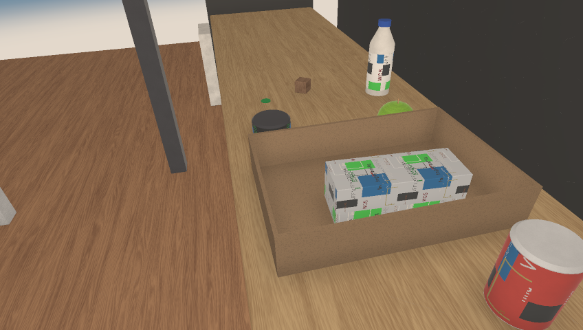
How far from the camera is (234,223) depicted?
1.879m

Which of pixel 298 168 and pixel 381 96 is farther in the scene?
pixel 381 96

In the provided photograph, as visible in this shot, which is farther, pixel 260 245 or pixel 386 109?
pixel 386 109

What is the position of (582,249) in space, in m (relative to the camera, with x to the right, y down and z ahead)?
(0.294, 0.085, 0.359)

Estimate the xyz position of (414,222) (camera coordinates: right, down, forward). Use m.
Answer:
(0.165, 0.077, 0.475)

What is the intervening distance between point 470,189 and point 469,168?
4.6 cm

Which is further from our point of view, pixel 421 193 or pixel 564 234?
pixel 421 193

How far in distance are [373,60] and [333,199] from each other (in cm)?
49.0

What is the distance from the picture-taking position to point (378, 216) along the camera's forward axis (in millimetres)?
457

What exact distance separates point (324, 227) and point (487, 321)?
217mm

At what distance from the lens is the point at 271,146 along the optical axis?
0.658 metres

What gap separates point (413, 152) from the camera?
22.58 inches

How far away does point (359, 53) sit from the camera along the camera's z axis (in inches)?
47.72

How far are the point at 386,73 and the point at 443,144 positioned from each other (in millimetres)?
280

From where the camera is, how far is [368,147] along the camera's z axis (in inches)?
28.02

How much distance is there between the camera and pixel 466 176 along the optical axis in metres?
0.524

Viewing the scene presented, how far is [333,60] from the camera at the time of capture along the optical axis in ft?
3.820

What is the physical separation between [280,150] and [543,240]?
425mm

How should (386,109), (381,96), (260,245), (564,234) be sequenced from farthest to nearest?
(381,96), (386,109), (260,245), (564,234)

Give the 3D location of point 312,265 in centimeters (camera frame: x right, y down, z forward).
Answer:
(2.8, 13.4, 47.7)

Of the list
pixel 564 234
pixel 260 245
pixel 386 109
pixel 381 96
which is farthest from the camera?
pixel 381 96

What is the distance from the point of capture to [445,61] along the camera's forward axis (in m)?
1.055

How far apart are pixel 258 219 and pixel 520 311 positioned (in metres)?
0.359
